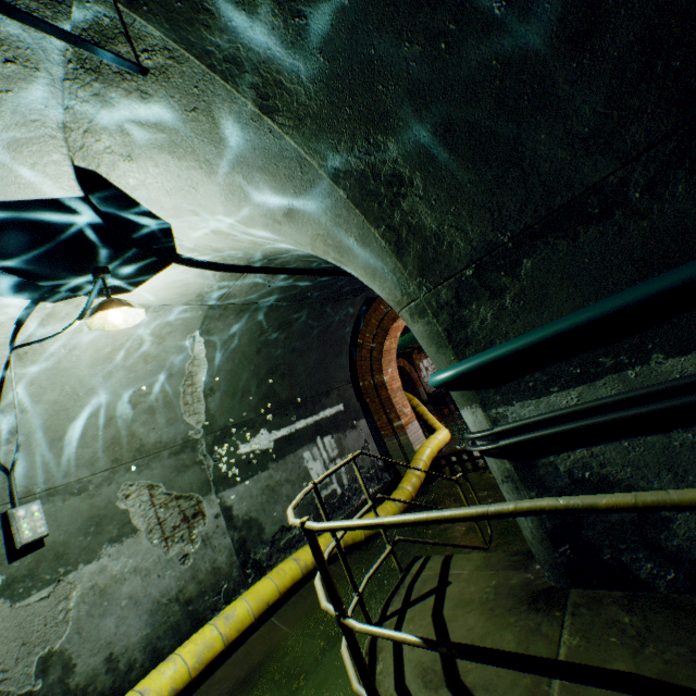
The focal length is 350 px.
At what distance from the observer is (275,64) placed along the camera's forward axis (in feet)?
6.18

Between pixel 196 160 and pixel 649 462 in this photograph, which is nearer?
pixel 649 462

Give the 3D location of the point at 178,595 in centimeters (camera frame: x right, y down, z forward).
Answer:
(-230, 336, 473)

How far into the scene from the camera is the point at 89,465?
4.42 m

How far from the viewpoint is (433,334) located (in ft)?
8.64

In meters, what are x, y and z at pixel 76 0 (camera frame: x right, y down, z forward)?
(-1.22, -1.56, 1.56)

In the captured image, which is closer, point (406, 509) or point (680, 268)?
point (680, 268)

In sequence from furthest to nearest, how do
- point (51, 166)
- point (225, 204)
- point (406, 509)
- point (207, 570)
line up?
point (406, 509)
point (207, 570)
point (225, 204)
point (51, 166)

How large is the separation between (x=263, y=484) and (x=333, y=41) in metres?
6.19

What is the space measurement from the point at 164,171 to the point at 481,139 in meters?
2.08

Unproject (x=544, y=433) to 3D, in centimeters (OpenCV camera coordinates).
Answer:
(125, 54, 222)

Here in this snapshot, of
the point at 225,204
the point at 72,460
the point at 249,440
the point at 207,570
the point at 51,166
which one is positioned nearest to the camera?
the point at 51,166

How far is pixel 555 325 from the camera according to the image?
203 centimetres

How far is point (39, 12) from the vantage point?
1473 millimetres

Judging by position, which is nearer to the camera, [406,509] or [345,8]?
[345,8]

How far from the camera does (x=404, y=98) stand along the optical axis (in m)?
1.93

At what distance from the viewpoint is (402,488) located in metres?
7.35

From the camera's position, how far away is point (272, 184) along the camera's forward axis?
246 centimetres

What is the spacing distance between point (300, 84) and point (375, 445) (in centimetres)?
792

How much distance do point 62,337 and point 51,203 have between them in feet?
6.56

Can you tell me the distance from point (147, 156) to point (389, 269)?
1.81 m

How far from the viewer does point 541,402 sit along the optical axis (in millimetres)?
2273

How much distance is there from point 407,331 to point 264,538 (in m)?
9.77
